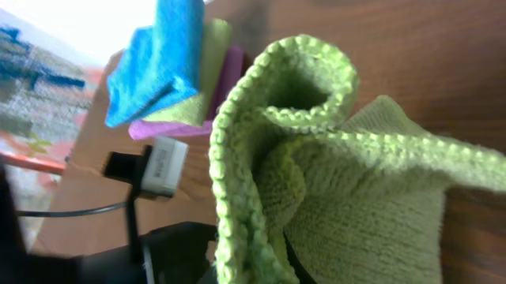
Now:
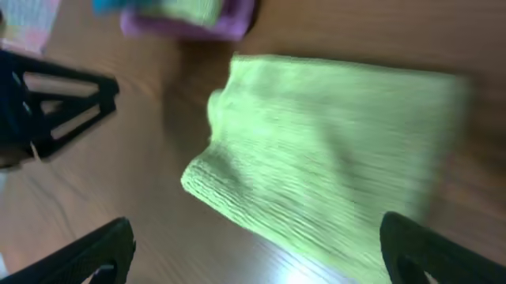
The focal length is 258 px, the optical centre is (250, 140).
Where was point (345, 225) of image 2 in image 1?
out of view
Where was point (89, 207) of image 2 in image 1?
out of view
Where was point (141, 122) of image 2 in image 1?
[146, 218]
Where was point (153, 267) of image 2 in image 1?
out of view
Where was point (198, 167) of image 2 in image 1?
hidden
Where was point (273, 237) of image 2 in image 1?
out of view
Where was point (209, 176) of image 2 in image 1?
hidden
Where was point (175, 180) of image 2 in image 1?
hidden
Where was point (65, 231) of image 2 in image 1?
out of view
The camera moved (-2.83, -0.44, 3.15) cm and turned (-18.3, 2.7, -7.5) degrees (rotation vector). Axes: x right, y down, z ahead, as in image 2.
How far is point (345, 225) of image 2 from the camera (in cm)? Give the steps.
In image 1: out of view, so can't triangulate
Estimated depth ~ 16.4 cm
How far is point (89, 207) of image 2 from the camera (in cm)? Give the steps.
In image 1: out of view, so can't triangulate
Estimated depth ~ 37.5 cm
